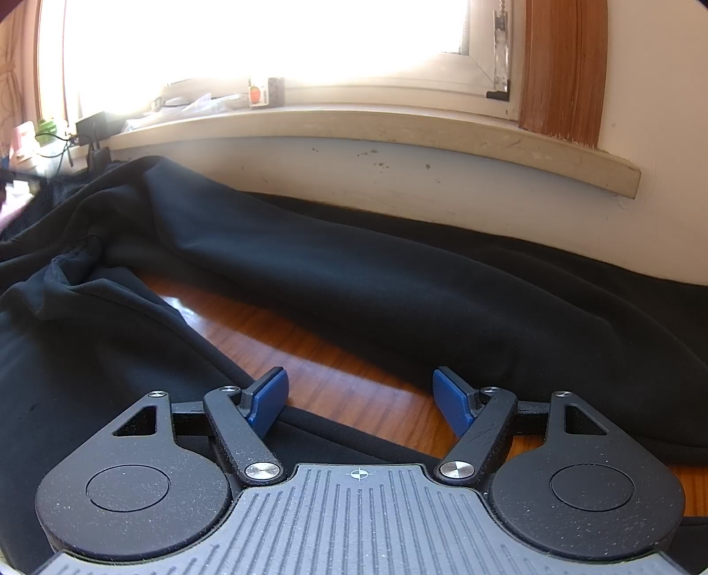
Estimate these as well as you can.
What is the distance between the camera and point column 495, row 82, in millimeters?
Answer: 298
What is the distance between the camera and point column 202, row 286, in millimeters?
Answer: 222
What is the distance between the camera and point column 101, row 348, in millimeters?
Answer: 131
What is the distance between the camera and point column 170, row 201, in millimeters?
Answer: 239
